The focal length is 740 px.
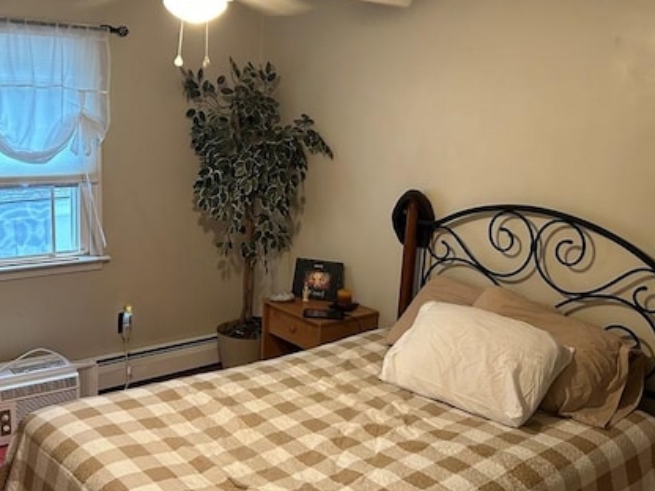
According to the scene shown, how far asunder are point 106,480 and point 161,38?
2668mm

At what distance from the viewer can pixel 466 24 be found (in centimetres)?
327

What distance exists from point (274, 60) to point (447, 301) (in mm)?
1935

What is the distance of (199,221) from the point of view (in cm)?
435

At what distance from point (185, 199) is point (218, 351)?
980mm

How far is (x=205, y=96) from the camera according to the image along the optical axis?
418 cm

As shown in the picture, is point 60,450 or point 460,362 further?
point 460,362

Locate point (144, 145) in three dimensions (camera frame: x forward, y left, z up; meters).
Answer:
(4.03, 1.02, 0.55)

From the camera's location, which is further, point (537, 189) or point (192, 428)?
point (537, 189)

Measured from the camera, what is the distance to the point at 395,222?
3586 millimetres

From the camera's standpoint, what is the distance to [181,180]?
4.22 meters

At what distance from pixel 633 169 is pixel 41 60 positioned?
8.95 feet

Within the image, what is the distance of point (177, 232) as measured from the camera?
14.0 feet

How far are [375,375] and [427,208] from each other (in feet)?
3.06

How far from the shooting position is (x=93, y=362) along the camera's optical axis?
3.86 m

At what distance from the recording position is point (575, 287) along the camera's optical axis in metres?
3.01

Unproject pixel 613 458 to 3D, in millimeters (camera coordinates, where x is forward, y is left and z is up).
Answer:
(2430, -922, -689)

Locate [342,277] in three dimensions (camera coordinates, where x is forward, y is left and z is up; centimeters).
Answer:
(400, -8, -17)

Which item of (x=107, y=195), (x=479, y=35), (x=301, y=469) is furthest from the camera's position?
(x=107, y=195)

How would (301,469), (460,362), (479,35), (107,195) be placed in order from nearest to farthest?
(301,469)
(460,362)
(479,35)
(107,195)

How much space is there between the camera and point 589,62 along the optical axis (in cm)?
288

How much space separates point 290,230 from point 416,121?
1158 mm

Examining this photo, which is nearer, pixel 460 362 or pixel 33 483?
pixel 33 483
